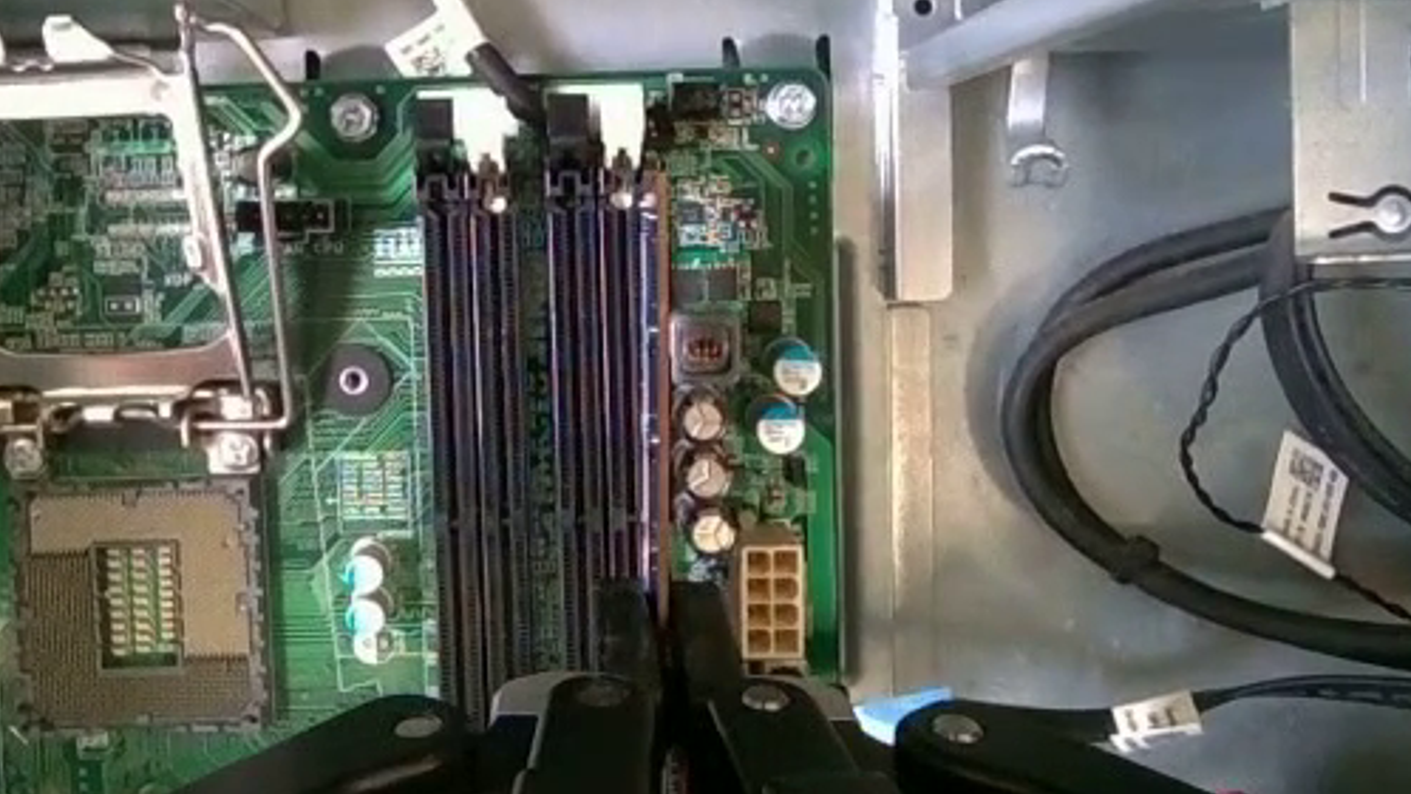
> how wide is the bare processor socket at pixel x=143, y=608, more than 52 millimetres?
No.
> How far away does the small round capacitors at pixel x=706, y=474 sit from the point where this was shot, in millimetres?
177 millimetres.
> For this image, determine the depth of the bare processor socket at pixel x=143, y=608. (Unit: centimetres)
18.9 centimetres.
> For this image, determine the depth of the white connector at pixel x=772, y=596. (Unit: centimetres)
17.8 centimetres.
